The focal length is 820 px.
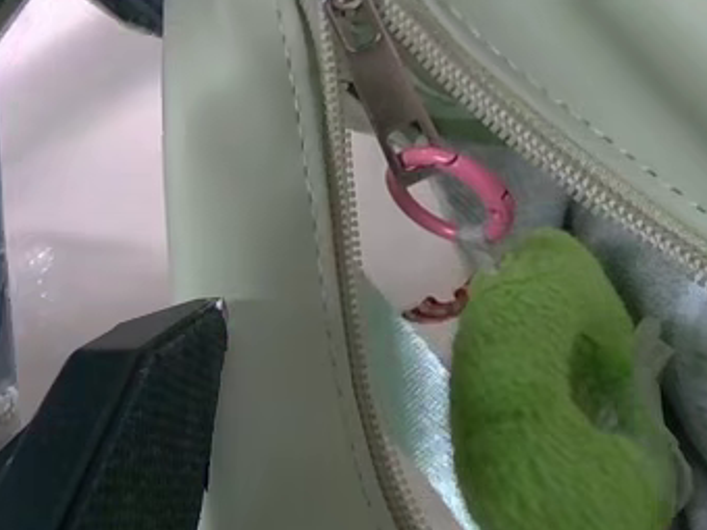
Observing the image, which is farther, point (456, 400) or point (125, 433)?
point (456, 400)

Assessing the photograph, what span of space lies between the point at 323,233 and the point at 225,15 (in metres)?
0.034

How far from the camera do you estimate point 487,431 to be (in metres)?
0.104

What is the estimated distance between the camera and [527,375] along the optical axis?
10.4cm

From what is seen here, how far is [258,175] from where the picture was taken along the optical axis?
10.5 cm

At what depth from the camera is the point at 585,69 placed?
4.09 inches

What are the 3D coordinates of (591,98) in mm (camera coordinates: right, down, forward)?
(31, -22, 103)

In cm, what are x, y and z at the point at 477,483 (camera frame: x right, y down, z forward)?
(1.6, 2.8, 10.4)

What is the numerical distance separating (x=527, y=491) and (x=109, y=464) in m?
0.054

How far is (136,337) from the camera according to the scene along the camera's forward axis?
87mm

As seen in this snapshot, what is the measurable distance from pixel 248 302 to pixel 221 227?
0.42 inches

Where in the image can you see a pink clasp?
(439, 190)

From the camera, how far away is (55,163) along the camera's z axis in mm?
372

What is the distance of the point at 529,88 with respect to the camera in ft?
0.345

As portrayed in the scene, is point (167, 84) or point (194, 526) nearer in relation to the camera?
point (194, 526)

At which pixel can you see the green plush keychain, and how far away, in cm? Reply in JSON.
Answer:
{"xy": [560, 412], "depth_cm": 10.1}

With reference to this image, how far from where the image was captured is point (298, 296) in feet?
0.333

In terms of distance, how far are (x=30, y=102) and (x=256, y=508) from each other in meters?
0.351

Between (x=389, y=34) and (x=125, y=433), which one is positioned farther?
(x=389, y=34)
